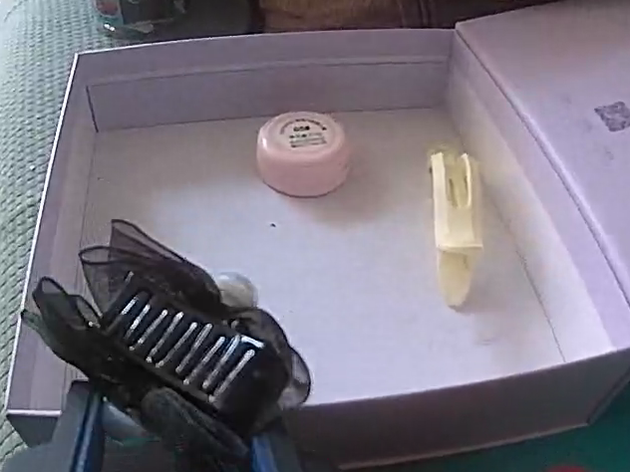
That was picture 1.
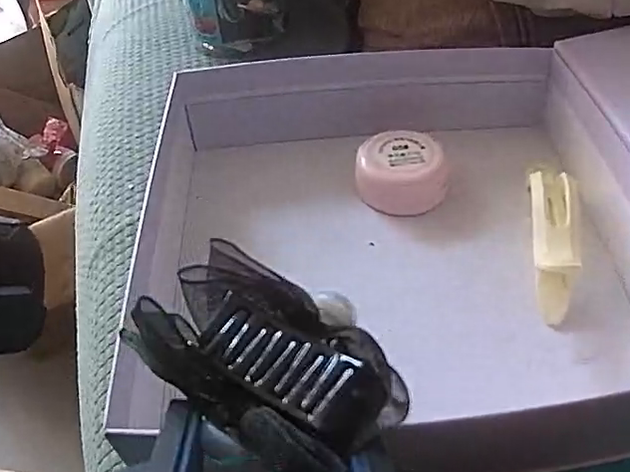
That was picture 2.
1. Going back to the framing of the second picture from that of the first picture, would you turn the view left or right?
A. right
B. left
B.
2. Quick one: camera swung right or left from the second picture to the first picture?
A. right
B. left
A.
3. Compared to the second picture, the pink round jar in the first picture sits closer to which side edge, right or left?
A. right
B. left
B.
